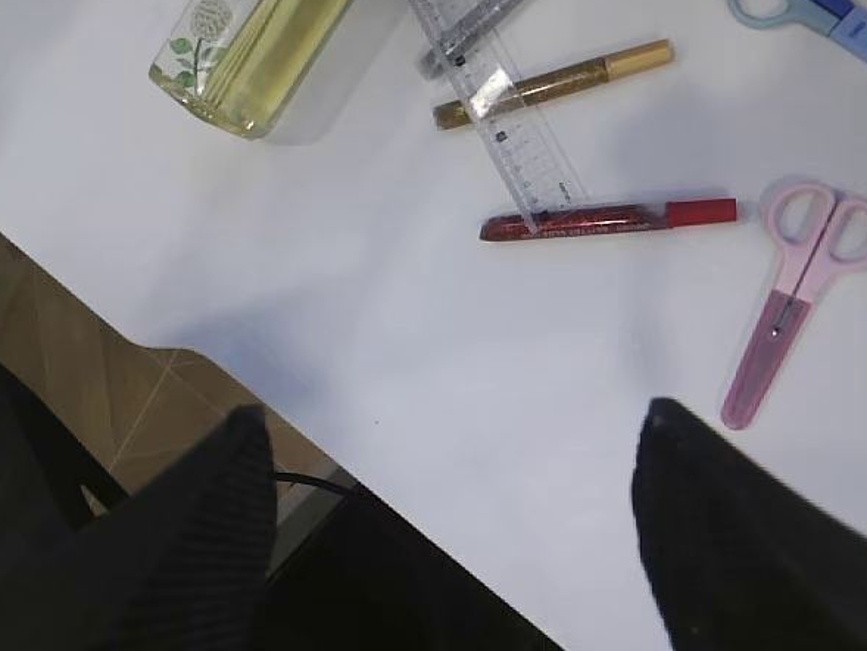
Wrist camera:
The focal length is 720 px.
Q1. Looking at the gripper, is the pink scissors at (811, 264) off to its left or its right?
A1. Pretty sure it's right.

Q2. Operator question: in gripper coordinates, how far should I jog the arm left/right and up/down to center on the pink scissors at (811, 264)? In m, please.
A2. The gripper should go 0.176 metres right and 0.068 metres down.

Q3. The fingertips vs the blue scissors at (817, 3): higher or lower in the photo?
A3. The fingertips are lower in the photo.

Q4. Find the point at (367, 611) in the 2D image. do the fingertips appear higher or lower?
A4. The fingertips are higher in the 2D image.

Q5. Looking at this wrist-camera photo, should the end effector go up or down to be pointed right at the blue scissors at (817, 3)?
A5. Camera frame says up.

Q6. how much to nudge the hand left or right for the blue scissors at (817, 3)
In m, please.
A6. It's 0.185 metres right.

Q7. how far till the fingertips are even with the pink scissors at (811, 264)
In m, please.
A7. Something like 0.212 metres.

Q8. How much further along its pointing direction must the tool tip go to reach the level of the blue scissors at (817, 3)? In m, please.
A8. The blue scissors at (817, 3) are 0.272 metres ahead.

